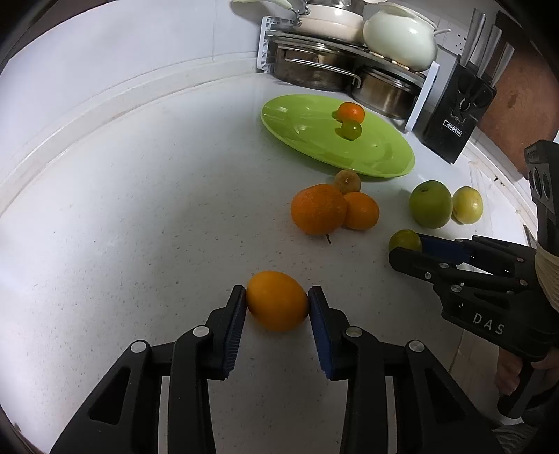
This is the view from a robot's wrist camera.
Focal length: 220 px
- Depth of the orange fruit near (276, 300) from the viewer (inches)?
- 4.2 inches
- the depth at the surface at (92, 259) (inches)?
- 5.1 inches
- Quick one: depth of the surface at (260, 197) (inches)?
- 7.3 inches
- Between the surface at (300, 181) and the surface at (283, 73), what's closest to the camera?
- the surface at (300, 181)
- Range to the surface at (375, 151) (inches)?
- 10.0 inches
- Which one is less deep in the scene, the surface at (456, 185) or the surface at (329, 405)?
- the surface at (329, 405)
